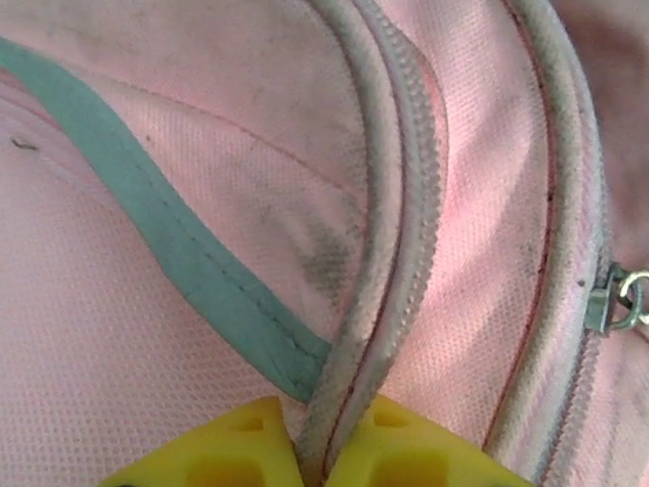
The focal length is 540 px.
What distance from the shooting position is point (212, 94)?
0.120 metres

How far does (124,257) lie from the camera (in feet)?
0.409

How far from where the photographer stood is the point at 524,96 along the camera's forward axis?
10.7 centimetres

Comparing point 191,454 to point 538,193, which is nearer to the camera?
point 191,454

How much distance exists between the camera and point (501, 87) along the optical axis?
0.108 metres

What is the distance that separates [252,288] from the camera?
10.4cm

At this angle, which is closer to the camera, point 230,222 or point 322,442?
point 322,442

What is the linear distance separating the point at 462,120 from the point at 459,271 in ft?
0.097

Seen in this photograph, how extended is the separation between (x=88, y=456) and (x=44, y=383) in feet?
0.068

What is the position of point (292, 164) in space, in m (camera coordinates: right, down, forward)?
(-0.007, -0.016, 0.108)

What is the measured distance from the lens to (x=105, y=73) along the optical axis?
13.1 centimetres

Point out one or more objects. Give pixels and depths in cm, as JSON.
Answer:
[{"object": "grey-green trim strip", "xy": [154, 215], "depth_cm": 11.5}]

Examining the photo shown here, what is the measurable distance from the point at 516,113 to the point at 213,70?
6.5 cm

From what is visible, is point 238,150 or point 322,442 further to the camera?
point 238,150

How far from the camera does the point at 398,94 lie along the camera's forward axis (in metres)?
0.095

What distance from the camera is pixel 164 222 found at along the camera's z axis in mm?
114

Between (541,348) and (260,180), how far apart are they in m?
0.062

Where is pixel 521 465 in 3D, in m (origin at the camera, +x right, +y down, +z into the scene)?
(0.034, 0.039, 0.096)
